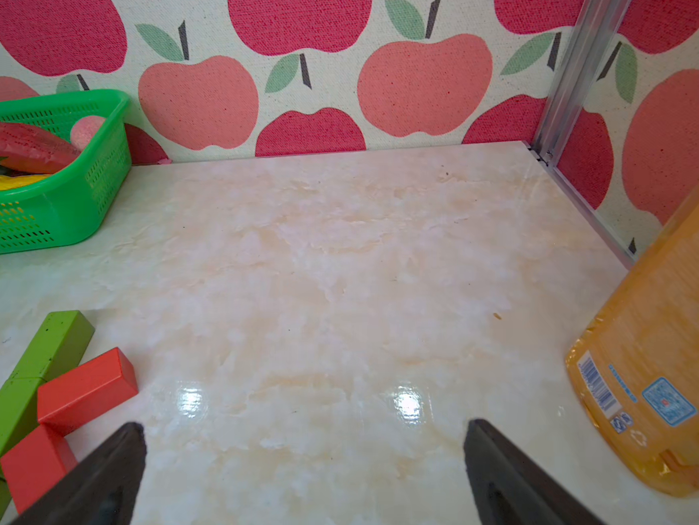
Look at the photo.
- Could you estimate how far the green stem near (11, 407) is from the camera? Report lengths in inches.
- 9 in.
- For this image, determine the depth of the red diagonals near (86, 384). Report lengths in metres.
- 0.23 m.
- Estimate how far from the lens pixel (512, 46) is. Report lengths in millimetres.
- 495 mm.
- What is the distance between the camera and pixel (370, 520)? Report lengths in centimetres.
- 22 cm.
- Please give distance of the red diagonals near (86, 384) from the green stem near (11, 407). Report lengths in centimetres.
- 5 cm.
